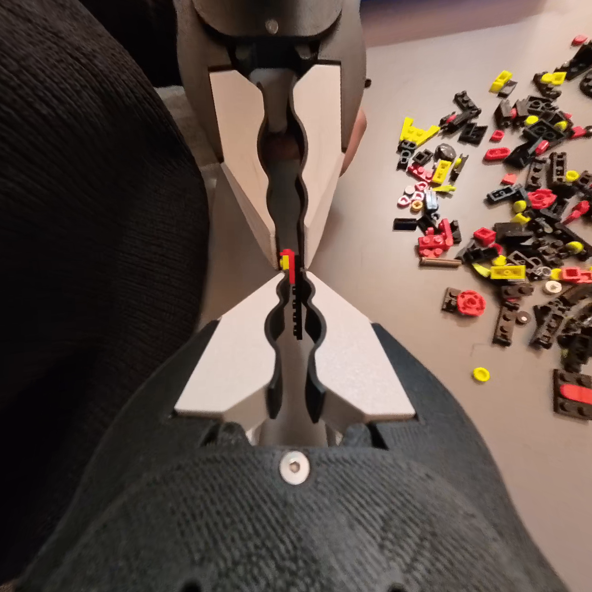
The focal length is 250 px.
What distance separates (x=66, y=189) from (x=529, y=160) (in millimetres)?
303

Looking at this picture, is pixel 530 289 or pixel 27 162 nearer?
pixel 27 162

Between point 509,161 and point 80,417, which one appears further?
point 509,161

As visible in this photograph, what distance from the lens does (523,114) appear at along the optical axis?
194mm

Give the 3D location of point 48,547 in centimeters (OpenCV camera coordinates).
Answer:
(-4.3, 4.4, 4.3)

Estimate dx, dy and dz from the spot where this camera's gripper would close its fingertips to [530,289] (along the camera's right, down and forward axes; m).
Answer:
(0.148, 0.010, 0.004)

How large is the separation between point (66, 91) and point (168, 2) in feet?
0.483

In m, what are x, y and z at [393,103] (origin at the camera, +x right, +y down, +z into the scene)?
(0.091, -0.179, 0.231)

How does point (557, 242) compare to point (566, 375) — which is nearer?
point (566, 375)

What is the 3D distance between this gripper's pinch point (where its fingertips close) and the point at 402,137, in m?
0.163

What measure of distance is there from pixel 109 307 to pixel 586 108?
0.380 metres

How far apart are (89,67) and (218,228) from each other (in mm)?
116

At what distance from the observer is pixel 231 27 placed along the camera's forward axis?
11.6cm

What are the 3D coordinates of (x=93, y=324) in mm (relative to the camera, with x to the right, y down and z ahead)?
(-123, 17, 151)

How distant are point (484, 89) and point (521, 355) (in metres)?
0.229

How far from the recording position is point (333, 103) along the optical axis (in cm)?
12.8

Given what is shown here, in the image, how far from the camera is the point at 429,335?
164 mm

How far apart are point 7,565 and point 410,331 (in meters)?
0.277

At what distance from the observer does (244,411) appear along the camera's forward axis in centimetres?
6.6

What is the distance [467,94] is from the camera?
0.220 meters

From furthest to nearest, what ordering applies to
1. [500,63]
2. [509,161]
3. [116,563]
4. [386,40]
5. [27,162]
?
[386,40], [500,63], [509,161], [27,162], [116,563]

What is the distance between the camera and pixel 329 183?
13.5 centimetres

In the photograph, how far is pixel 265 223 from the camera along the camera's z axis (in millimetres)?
136

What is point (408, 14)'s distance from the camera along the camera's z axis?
0.266m

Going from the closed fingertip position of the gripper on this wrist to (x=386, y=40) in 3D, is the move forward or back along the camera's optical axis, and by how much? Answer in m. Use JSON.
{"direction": "forward", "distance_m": 0.107}

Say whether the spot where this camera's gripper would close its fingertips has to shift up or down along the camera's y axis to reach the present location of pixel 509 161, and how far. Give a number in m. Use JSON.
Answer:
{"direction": "up", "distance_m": 0.089}

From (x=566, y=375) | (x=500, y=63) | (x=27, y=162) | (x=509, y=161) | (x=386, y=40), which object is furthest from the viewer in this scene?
(x=386, y=40)
